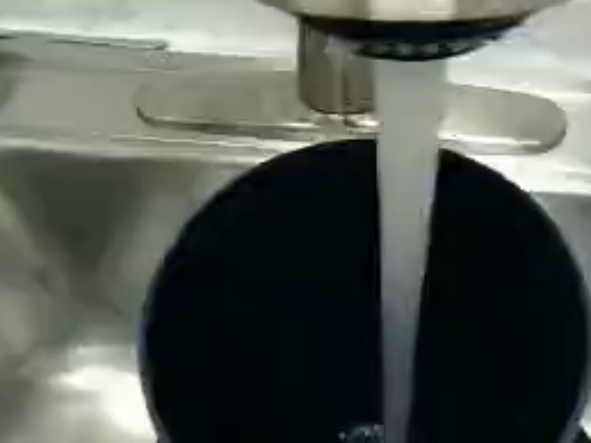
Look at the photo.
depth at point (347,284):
14.6 cm
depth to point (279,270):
13.5 cm
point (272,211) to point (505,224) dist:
5.3 cm
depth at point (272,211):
12.6 cm
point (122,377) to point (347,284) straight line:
36.2 cm
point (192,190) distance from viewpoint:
35.0 cm
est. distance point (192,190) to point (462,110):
17.0 cm
